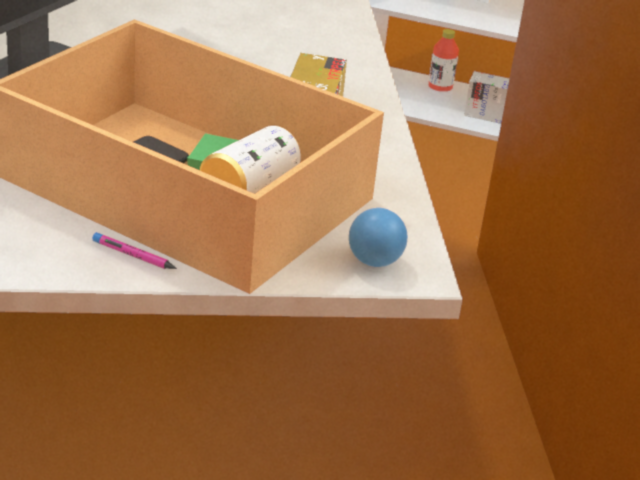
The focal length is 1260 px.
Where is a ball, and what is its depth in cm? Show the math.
Pixel: (378, 237)
Edges: (348, 237), (407, 237)
Size in pixels = 407 - 348 = 59 px
Real size ≈ 6.5 cm
Depth = focal length · real size / size in pixels = 1260 · 6.5 / 59 = 138.8 cm
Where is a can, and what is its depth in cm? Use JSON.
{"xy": [255, 159], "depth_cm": 143.1}
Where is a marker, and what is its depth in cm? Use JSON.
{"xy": [132, 251], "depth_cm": 138.9}
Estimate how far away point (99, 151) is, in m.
1.392
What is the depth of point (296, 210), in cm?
137.9
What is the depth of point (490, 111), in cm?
310.8
